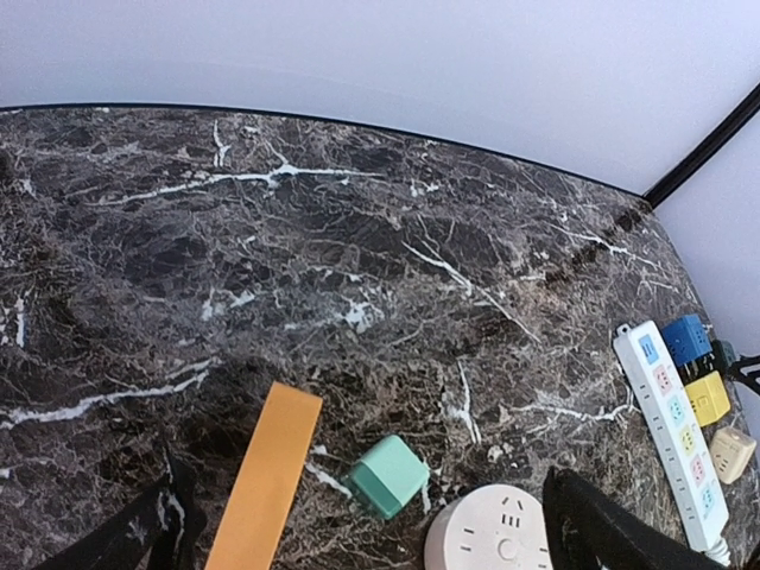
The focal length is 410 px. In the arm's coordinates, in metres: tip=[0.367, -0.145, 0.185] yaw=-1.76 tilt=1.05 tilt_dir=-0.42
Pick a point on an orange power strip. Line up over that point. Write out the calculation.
Orange power strip: at (267, 475)
Spot straight below the gripper: (291, 512)
Gap right in the image ≈ -0.014 m
Gap up in the image ≈ 0.019 m
Image right, in the arm's axes = (cos(yaw), sin(yaw)) = (cos(-1.76), sin(-1.76)) = (-0.188, -0.982)
Image up, in the arm's axes = (-sin(yaw), cos(yaw)) = (0.982, -0.188)
Move = gap right * image right + gap up * image up = -0.014 * (-0.188, -0.982) + 0.019 * (0.982, -0.188) = (0.021, 0.010) m
Goal = tip + move = (0.367, -0.145) + (0.021, 0.010) = (0.388, -0.135) m
Length of the move = sqrt(0.021^2 + 0.010^2) = 0.023 m
Lined up already (within 0.02 m)? 0.023 >= 0.02, so no
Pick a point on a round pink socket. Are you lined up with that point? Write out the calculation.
Round pink socket: at (505, 537)
Spot straight below the gripper: (291, 512)
Gap right in the image ≈ 0.149 m
Gap up in the image ≈ -0.021 m
Image right, in the arm's axes = (cos(yaw), sin(yaw)) = (cos(-1.76), sin(-1.76)) = (-0.188, -0.982)
Image up, in the arm's axes = (-sin(yaw), cos(yaw)) = (0.982, -0.188)
Move = gap right * image right + gap up * image up = 0.149 * (-0.188, -0.982) + (-0.021) * (0.982, -0.188) = (-0.049, -0.142) m
Goal = tip + move = (0.367, -0.145) + (-0.049, -0.142) = (0.318, -0.287) m
Length of the move = sqrt((-0.049)^2 + (-0.142)^2) = 0.150 m
Lined up (within 0.02 m)? 0.150 >= 0.02, so no
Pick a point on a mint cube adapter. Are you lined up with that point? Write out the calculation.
Mint cube adapter: at (390, 475)
Spot straight below the gripper: (291, 512)
Gap right in the image ≈ 0.066 m
Gap up in the image ≈ 0.027 m
Image right, in the arm's axes = (cos(yaw), sin(yaw)) = (cos(-1.76), sin(-1.76)) = (-0.188, -0.982)
Image up, in the arm's axes = (-sin(yaw), cos(yaw)) = (0.982, -0.188)
Move = gap right * image right + gap up * image up = 0.066 * (-0.188, -0.982) + 0.027 * (0.982, -0.188) = (0.014, -0.070) m
Goal = tip + move = (0.367, -0.145) + (0.014, -0.070) = (0.381, -0.215) m
Length of the move = sqrt(0.014^2 + (-0.070)^2) = 0.071 m
Lined up (within 0.02 m)? 0.071 >= 0.02, so no
